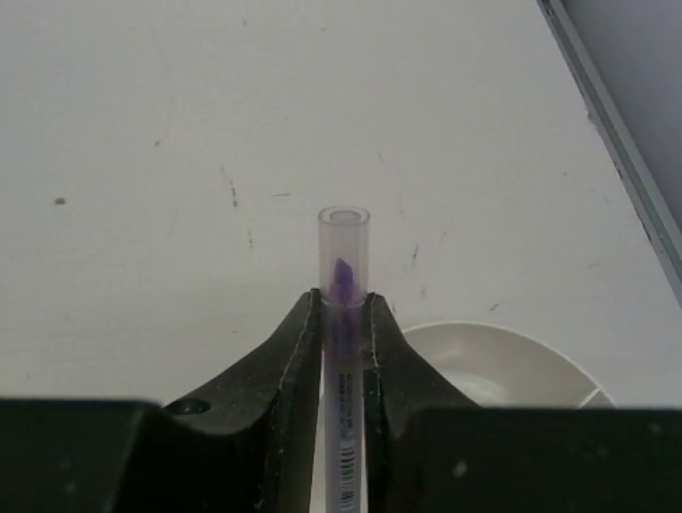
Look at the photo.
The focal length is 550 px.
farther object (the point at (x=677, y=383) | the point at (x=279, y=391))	The point at (x=677, y=383).
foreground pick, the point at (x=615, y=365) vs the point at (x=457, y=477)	The point at (x=457, y=477).
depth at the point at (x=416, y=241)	14.2in.
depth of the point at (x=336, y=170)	15.1in.
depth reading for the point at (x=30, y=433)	1.4in.
